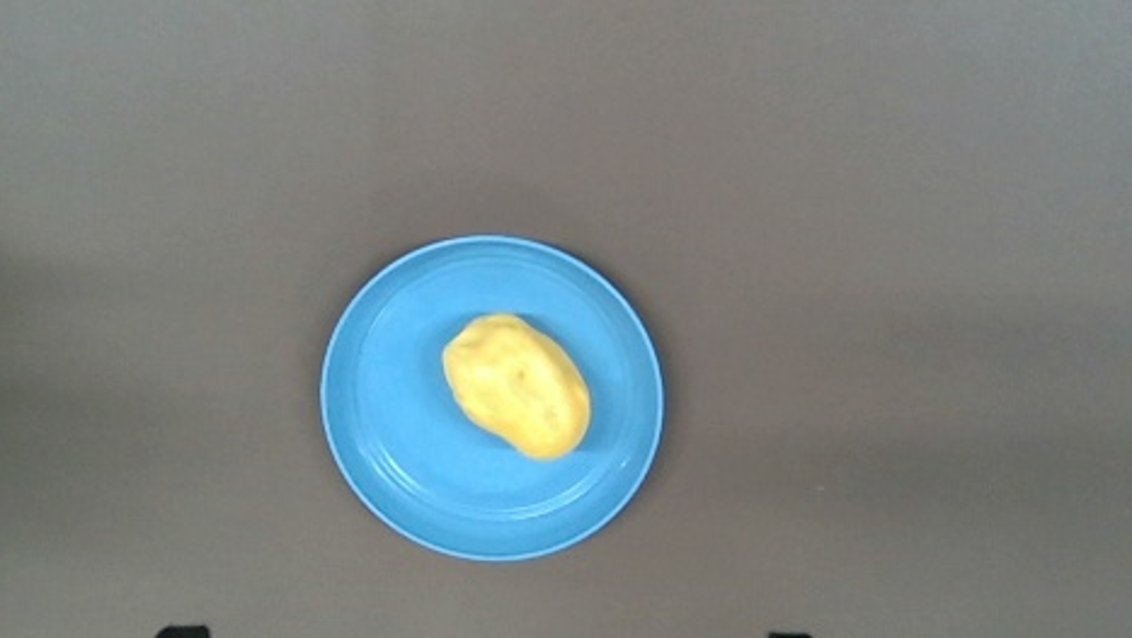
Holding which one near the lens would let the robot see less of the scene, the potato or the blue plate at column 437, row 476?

The blue plate.

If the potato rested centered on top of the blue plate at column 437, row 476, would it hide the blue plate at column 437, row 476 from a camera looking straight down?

No.

